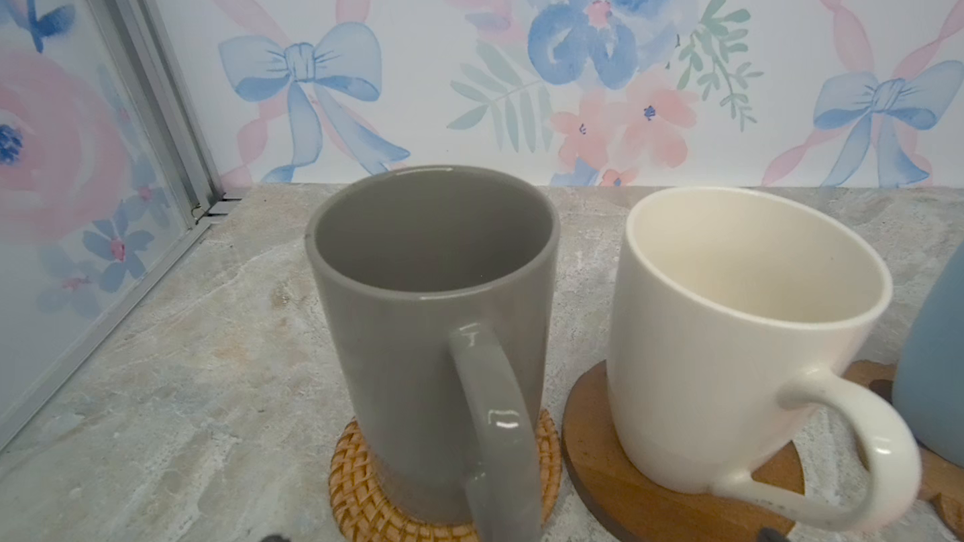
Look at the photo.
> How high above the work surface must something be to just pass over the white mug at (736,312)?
113 millimeters
